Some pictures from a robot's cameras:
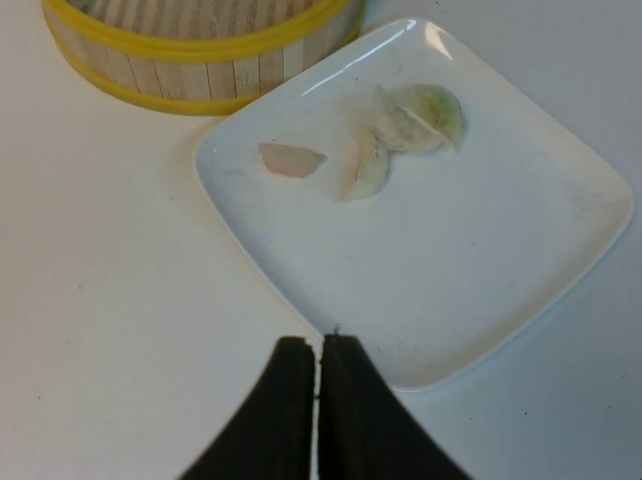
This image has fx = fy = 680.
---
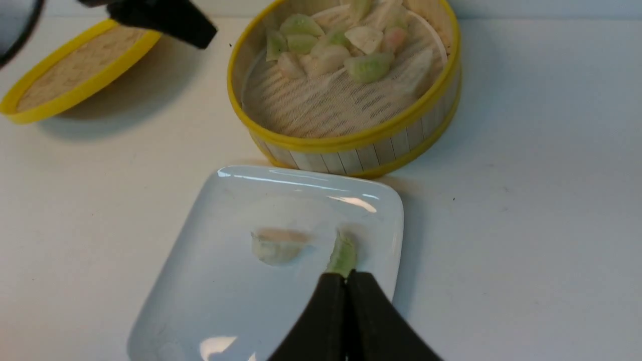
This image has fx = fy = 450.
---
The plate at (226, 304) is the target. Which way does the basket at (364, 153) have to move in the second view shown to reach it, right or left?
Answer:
Left
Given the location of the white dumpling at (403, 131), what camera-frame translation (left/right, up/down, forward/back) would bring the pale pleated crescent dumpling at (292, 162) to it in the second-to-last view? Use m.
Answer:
Right by 0.082 metres, then up by 0.024 metres, then forward by 0.016 metres
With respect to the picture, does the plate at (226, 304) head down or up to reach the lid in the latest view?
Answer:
Up
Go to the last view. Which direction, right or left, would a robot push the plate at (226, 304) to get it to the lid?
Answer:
Left
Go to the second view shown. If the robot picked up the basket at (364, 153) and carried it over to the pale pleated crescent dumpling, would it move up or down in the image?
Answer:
Up
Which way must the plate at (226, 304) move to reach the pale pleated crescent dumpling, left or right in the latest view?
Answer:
Right
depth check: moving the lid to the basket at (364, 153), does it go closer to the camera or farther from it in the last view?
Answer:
Closer
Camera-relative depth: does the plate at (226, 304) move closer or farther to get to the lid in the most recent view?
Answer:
Farther
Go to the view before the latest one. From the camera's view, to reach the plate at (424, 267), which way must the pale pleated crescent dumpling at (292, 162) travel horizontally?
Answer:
Right
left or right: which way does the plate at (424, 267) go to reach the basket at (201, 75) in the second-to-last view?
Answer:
Left
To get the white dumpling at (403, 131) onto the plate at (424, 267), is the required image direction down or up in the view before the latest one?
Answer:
Down
